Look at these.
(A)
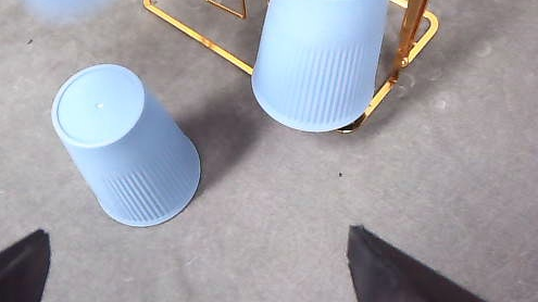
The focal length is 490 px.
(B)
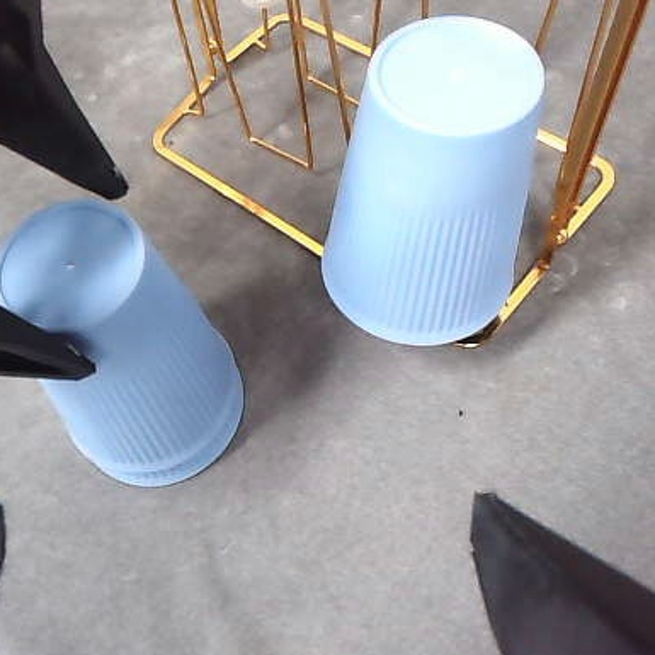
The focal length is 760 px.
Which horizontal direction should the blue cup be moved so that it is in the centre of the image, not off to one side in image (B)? right
